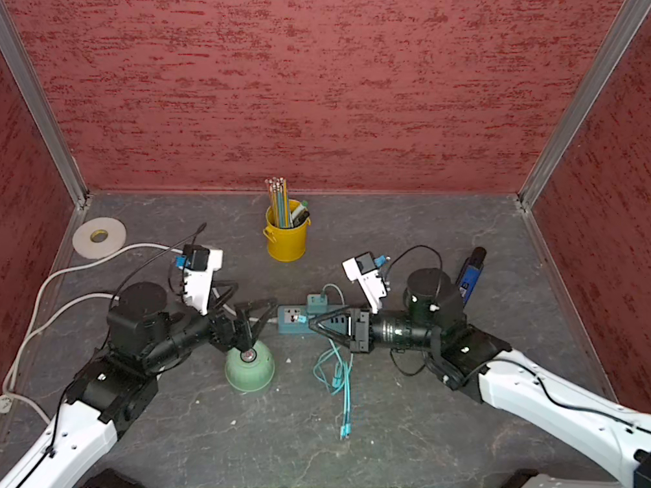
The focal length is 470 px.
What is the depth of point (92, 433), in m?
0.502
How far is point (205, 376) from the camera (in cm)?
91.9
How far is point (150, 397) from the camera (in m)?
0.577
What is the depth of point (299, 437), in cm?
84.7
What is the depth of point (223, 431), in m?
0.855
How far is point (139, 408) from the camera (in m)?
0.557
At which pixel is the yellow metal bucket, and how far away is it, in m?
(287, 244), 1.061 m
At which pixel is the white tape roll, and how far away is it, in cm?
(89, 242), 112.0 cm
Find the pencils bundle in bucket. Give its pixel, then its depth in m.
(280, 219), 1.042 m
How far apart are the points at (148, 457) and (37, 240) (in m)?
0.560
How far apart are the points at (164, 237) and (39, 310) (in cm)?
31.9
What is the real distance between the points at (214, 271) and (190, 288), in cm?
3.9
